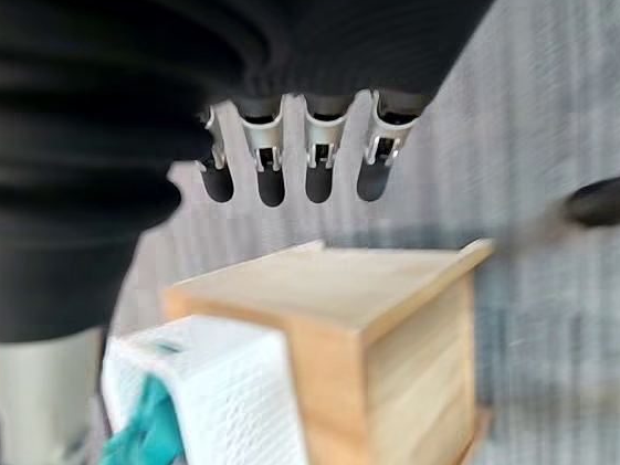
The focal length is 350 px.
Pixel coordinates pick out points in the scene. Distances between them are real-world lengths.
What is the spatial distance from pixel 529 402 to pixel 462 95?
20.07 inches

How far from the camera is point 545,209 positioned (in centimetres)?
54.0

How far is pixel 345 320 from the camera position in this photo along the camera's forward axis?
0.335 m

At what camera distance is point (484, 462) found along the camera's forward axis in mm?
656

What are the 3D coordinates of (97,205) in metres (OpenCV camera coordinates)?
(-0.038, -0.005, 0.060)

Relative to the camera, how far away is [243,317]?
16.39 inches

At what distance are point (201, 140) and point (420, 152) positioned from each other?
0.613 m

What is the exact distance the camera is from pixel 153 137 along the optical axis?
0.061 metres

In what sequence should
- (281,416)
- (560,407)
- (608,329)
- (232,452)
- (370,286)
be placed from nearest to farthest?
(232,452) < (281,416) < (370,286) < (608,329) < (560,407)

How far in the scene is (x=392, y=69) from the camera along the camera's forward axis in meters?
0.078

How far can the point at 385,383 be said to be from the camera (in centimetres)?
35.3

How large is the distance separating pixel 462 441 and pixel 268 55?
648mm

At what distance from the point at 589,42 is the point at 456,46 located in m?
0.553

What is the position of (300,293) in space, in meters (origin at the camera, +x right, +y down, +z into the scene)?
(-0.013, 0.077, 0.438)

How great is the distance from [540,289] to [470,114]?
0.290 meters

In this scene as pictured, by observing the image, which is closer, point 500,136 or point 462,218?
point 500,136

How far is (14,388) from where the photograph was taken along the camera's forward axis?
0.069m

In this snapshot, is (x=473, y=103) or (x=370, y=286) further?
(x=473, y=103)

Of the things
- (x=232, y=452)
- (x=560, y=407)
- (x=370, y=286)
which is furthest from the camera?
(x=560, y=407)

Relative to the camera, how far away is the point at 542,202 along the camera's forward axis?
54.1 cm

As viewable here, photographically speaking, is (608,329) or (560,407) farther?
(560,407)

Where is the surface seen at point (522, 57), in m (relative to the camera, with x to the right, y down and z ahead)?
(0.292, -0.241, 0.526)

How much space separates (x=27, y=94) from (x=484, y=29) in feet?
2.095
